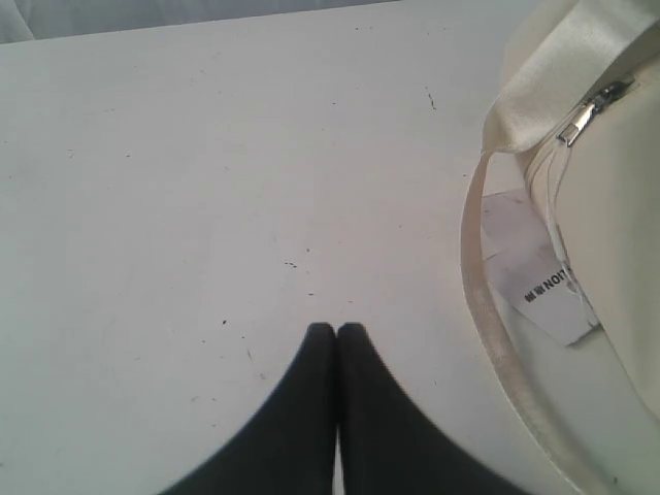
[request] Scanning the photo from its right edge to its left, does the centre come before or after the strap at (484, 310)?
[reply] after
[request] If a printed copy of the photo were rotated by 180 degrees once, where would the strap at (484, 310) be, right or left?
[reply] left
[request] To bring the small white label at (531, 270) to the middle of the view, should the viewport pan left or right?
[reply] right
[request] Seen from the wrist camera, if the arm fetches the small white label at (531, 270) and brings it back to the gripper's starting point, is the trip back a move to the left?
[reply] yes
